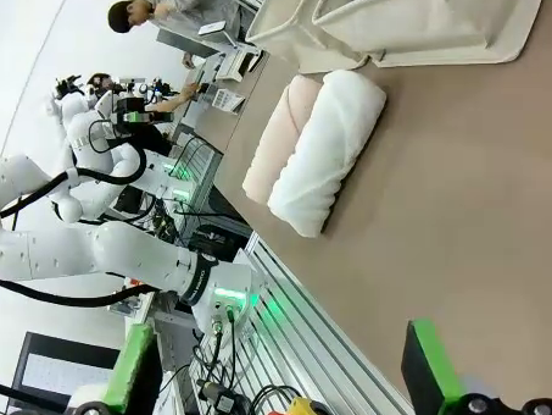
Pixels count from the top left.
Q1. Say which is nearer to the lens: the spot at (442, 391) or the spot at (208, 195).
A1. spot at (442, 391)

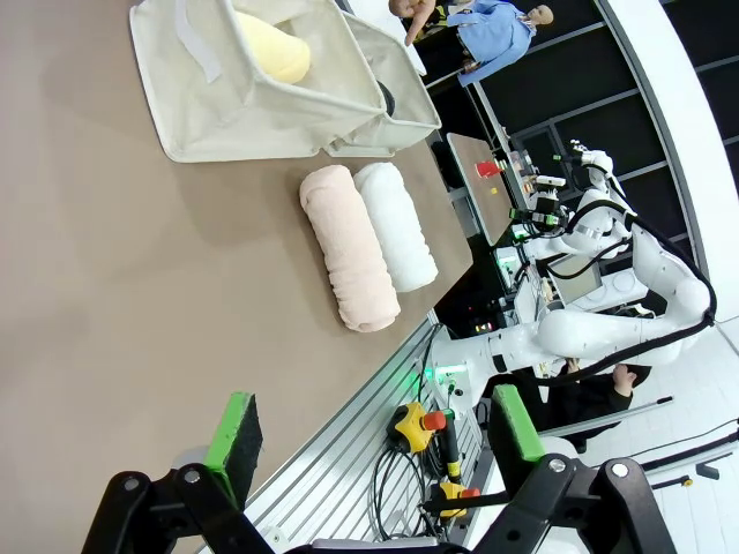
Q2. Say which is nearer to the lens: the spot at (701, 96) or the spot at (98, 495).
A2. spot at (98, 495)

